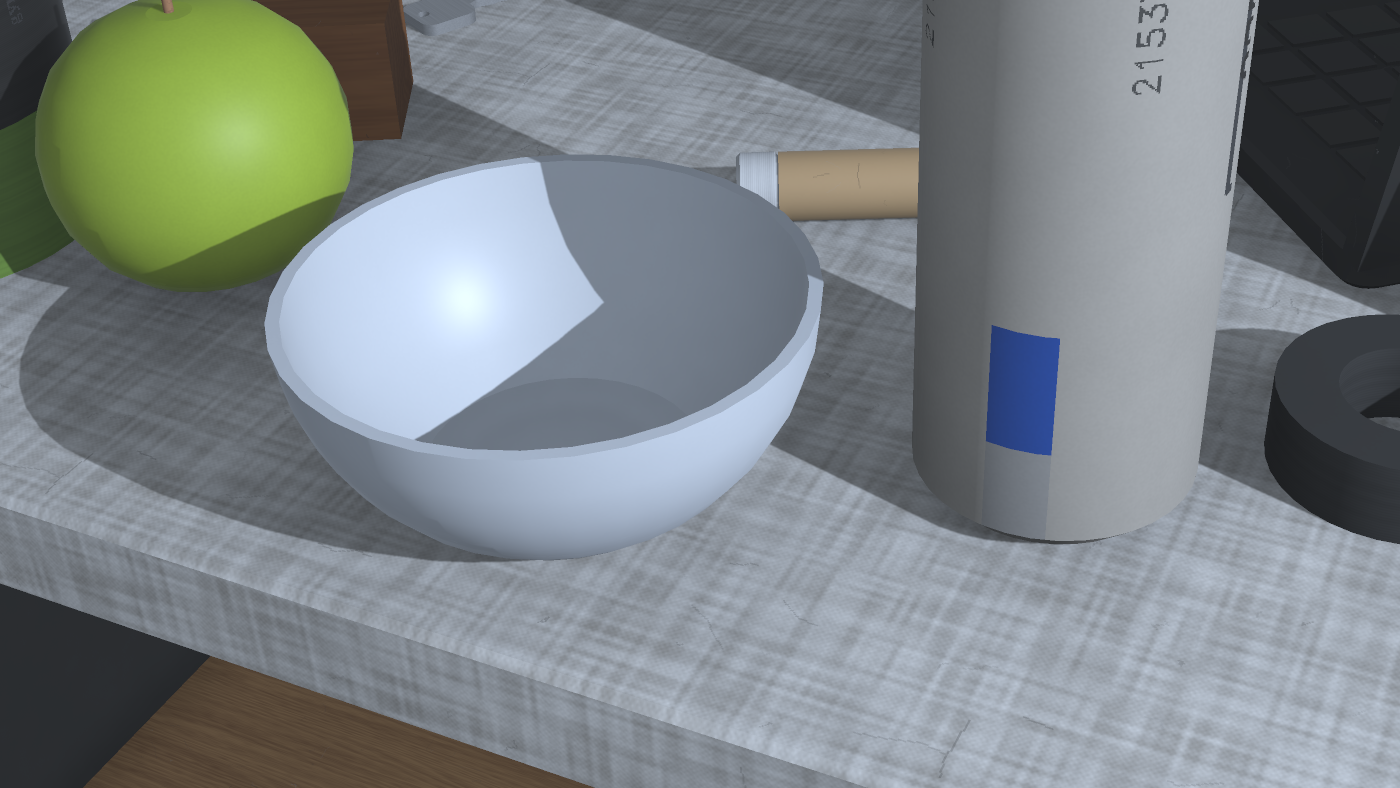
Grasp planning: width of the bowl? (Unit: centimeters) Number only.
10.7

